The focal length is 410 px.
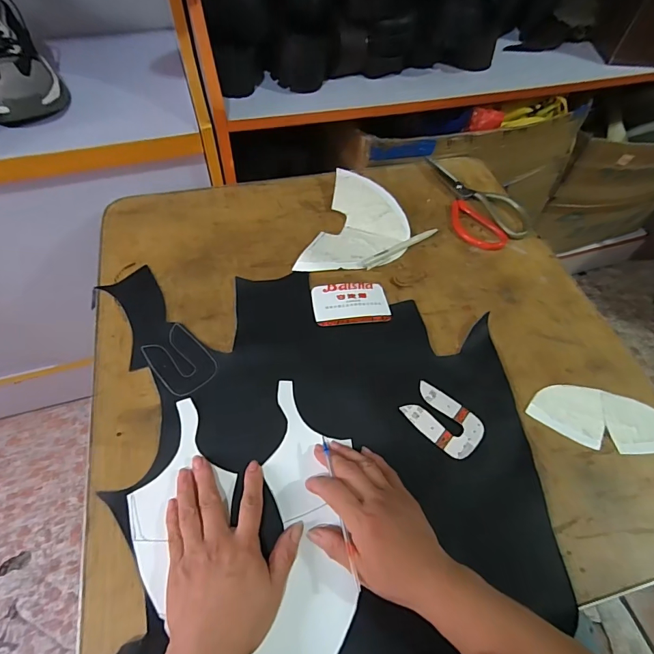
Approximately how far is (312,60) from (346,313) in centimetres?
38.5

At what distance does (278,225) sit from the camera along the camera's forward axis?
0.58m

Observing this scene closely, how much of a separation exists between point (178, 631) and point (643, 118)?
1259 millimetres

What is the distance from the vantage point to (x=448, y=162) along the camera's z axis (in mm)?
681

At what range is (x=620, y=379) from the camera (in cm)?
46.9

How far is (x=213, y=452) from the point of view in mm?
407

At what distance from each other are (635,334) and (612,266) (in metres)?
0.28

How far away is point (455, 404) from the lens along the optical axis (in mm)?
439

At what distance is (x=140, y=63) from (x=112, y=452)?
64.5cm

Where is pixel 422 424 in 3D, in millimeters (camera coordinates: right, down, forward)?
(98, 101, 425)

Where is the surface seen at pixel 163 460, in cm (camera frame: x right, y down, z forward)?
(-15.8, 12.9, 39.7)

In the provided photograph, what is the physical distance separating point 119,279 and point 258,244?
0.18 metres

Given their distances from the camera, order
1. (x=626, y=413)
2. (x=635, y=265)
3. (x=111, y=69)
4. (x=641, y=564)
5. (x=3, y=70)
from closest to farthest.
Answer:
(x=641, y=564), (x=626, y=413), (x=3, y=70), (x=111, y=69), (x=635, y=265)

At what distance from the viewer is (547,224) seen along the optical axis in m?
0.97

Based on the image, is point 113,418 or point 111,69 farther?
point 111,69

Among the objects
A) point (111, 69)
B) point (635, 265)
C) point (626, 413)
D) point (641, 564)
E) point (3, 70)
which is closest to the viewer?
point (641, 564)

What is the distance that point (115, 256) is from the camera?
53.9cm

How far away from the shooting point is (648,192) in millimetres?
1006

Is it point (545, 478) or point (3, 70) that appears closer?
point (545, 478)

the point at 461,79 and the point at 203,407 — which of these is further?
the point at 461,79

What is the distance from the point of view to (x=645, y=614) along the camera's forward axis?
804mm

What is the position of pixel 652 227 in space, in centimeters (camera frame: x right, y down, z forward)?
(95.9, -29.2, 121.3)

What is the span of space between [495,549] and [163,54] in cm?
85.7
